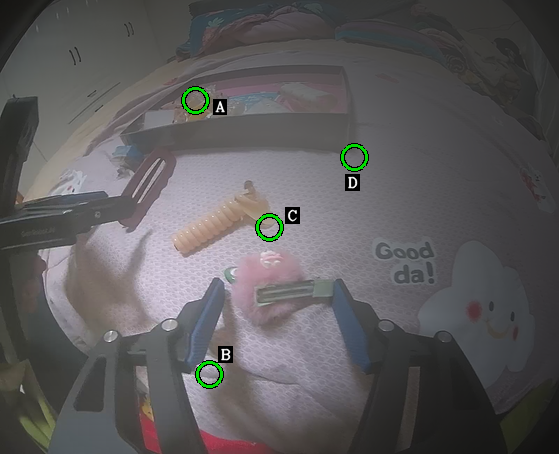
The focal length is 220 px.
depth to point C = 151 mm
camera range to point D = 180 mm
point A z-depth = 241 mm
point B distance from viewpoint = 111 mm
